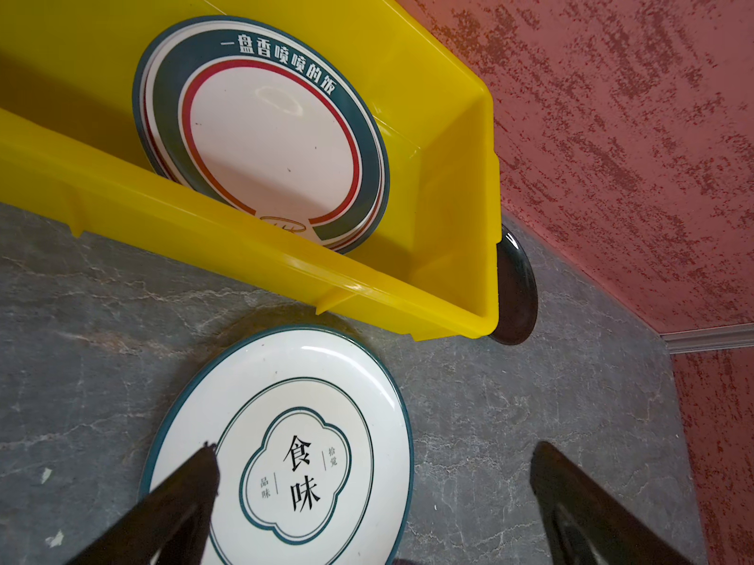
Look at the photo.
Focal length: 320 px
Which horizontal direction in the frame leads the yellow plastic bin at (31, 65) to the plate at (295, 403)?
(A) left
(B) right
B
In the image, should the plate at (295, 403) move up or down to reach the yellow plastic bin at (31, 65)?
(A) up
(B) down
A
do the fingertips overshoot the plate at (295, 403) when the gripper goes 30 cm forward?
(A) Yes
(B) No
A
